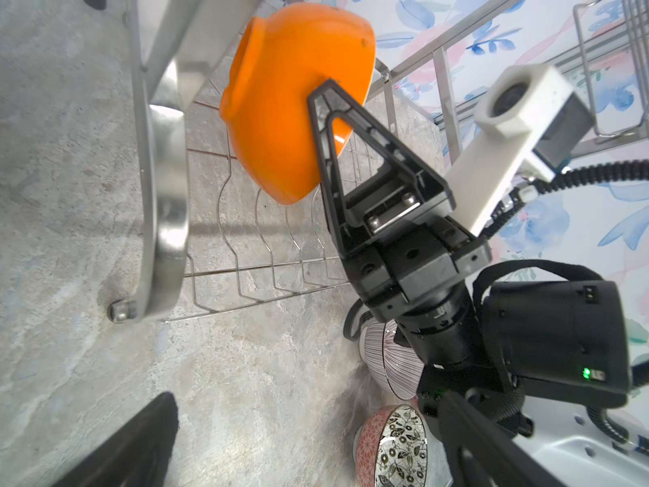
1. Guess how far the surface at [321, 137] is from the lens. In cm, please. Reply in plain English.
In camera coordinates, the surface at [321, 137] has a depth of 14.0 centimetres.
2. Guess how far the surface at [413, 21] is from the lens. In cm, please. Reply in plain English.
In camera coordinates, the surface at [413, 21] has a depth of 47.0 centimetres.
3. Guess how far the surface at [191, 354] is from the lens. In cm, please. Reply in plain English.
In camera coordinates, the surface at [191, 354] has a depth of 22.1 centimetres.
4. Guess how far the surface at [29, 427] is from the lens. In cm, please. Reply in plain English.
In camera coordinates, the surface at [29, 427] has a depth of 15.1 centimetres.
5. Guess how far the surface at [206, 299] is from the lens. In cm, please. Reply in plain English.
In camera coordinates, the surface at [206, 299] has a depth of 23.7 centimetres.
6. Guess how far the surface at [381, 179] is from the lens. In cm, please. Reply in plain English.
In camera coordinates, the surface at [381, 179] has a depth of 16.6 centimetres.
